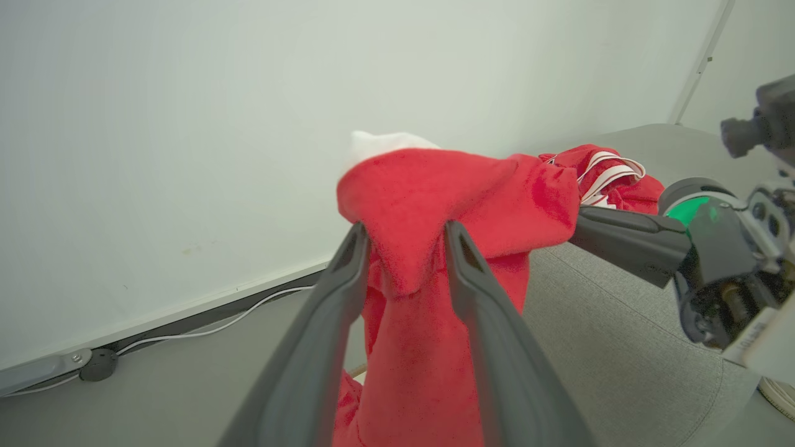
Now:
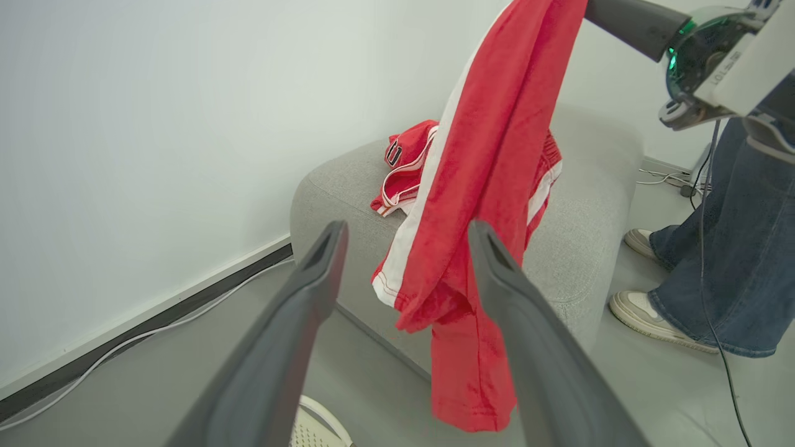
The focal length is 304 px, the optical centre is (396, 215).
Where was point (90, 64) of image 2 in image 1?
[306, 74]
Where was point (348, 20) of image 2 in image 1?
[504, 39]
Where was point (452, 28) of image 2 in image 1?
[604, 44]
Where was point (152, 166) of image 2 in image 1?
[329, 158]
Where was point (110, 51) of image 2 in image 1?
[321, 64]
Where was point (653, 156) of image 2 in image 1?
out of view
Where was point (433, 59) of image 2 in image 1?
[578, 76]
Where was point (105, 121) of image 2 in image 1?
[306, 119]
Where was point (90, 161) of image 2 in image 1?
[291, 148]
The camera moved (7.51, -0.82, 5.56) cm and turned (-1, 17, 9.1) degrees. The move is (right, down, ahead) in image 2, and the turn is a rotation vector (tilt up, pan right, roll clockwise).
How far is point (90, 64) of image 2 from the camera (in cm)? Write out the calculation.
Match in image 1: (306, 74)
Lens distortion: too large to triangulate
Depth ~ 36.8 cm
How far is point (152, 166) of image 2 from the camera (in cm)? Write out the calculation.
Match in image 1: (329, 158)
Lens distortion: too large to triangulate
Depth ~ 47.8 cm
